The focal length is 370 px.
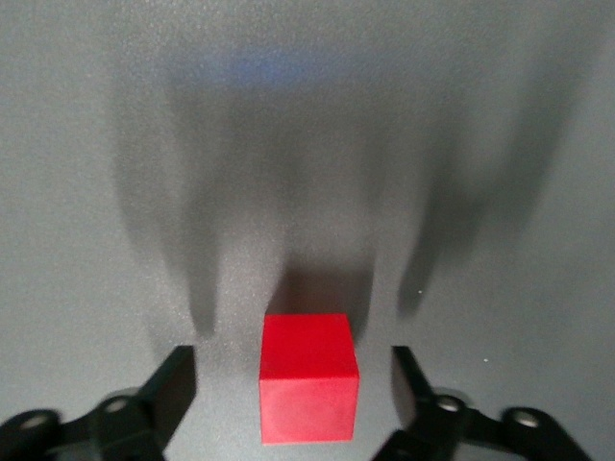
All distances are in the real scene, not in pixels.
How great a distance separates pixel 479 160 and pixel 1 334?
201 mm

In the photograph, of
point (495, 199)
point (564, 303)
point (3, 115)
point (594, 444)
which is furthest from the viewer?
point (594, 444)

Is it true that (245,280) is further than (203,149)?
Yes

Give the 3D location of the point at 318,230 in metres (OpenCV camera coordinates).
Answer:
(0.003, -0.001, 0.140)

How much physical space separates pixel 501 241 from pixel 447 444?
86 millimetres

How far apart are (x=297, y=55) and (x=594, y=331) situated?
179 mm

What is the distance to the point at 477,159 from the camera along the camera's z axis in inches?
5.14

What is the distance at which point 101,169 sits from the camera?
12.5cm

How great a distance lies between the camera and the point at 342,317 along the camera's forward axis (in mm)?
156

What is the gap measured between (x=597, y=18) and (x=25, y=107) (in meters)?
0.178

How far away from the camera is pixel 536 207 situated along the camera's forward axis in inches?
5.53

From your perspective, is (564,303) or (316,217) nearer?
(316,217)

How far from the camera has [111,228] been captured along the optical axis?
13.5 cm

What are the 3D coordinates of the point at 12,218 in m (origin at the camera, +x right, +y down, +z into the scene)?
(-0.106, -0.005, 0.131)

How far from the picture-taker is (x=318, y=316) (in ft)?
0.512

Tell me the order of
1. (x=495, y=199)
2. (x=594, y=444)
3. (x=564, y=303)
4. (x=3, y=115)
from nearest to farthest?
(x=3, y=115), (x=495, y=199), (x=564, y=303), (x=594, y=444)

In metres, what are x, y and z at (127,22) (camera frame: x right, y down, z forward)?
(-0.053, -0.060, 0.106)

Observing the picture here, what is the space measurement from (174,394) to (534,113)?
0.159m

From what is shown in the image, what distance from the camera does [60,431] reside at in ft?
0.341

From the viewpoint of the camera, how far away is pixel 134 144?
0.399ft

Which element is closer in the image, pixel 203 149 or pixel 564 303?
pixel 203 149

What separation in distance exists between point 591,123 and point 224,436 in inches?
8.28

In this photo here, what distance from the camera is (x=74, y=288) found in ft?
0.477
